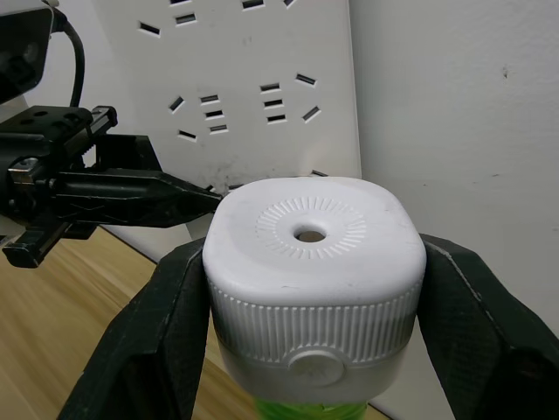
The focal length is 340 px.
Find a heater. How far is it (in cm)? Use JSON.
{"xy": [314, 280], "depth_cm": 7.1}
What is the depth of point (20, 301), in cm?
43.1
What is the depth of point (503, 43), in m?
0.126
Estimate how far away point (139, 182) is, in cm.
14.0
